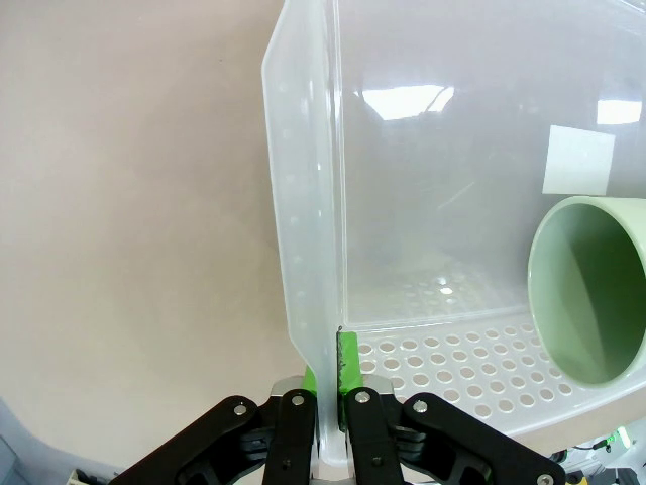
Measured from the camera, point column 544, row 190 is 18 centimetres away.
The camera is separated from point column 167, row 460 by 7 centimetres.
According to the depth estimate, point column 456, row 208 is 19 centimetres from the camera.
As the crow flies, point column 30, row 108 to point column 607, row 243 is 35 centimetres.
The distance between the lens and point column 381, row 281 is 20 centimetres.
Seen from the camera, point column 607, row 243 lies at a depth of 17 centimetres.
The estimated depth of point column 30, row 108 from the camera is 16 centimetres.
